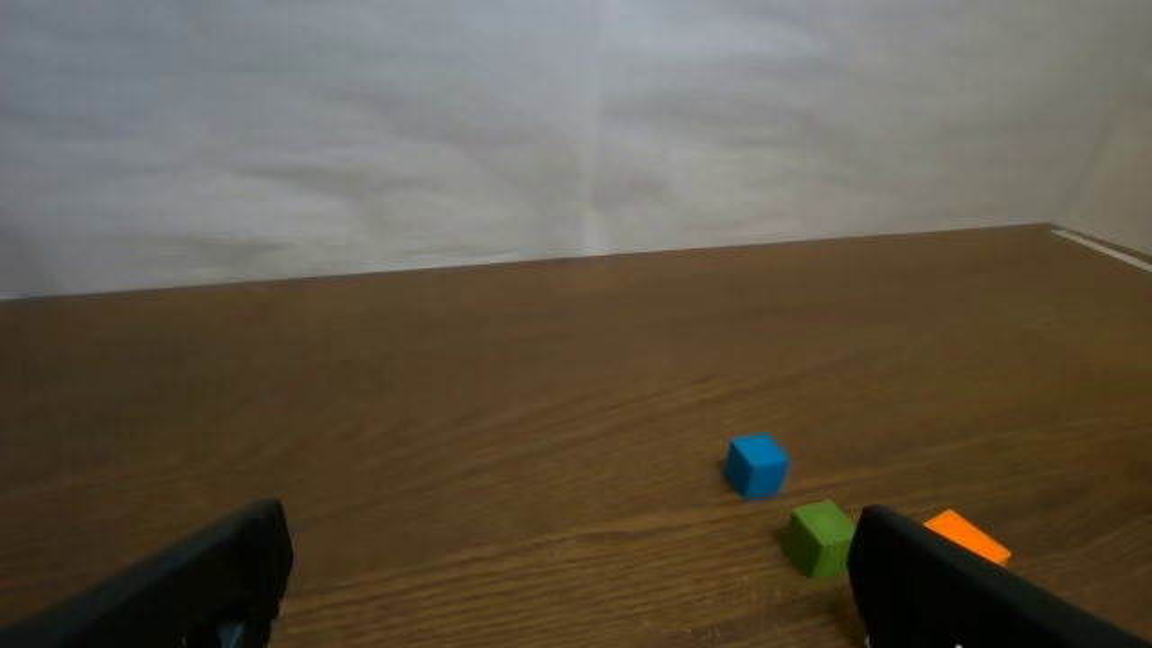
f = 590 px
If this photo were printed and then turned round through a full circle, which side would the blue cube near (758, 459) be on, right or left?
right
If I push the green cube near (818, 539) from its right side, will it move toward the centre or away from the centre of the photo?
toward the centre
